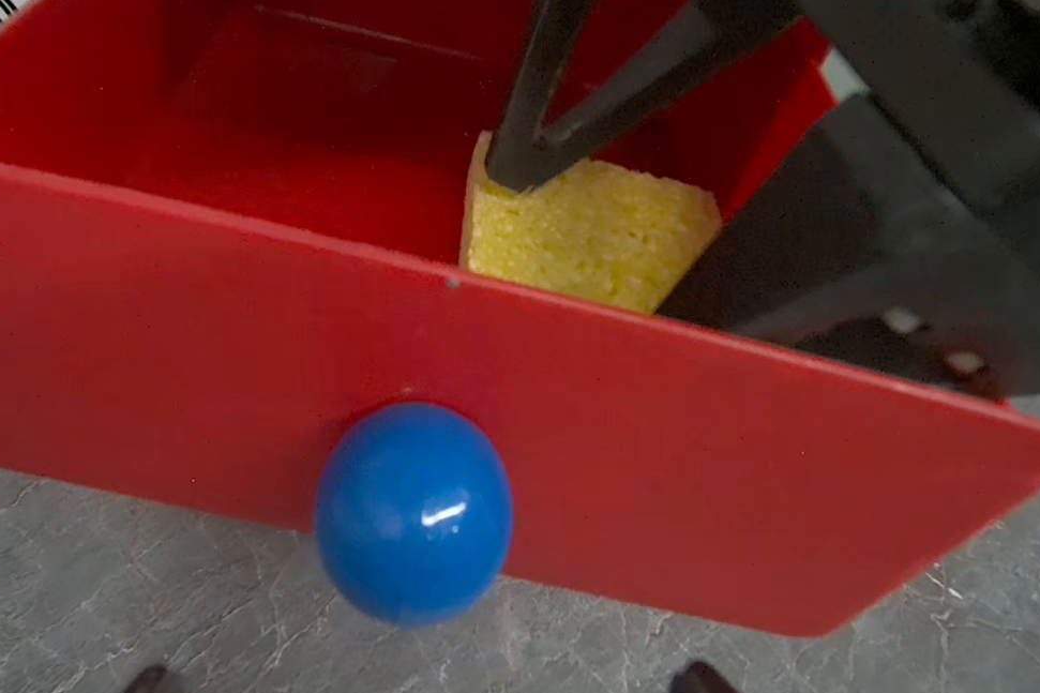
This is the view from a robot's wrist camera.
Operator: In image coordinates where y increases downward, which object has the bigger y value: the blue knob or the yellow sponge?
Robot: The blue knob
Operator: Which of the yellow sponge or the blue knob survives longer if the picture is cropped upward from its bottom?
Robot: The yellow sponge
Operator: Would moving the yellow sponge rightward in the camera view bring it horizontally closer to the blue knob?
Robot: No
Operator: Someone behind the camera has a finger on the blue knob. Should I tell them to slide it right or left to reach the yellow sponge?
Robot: Right
